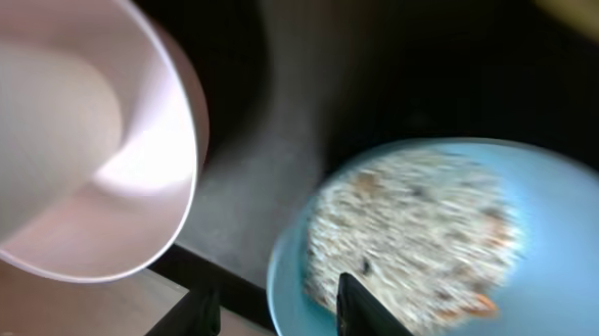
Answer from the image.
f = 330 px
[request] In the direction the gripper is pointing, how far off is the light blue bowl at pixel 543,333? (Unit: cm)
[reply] The light blue bowl at pixel 543,333: 3.5 cm.
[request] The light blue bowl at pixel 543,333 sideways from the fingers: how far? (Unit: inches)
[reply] Looks like 4.8 in to the right.
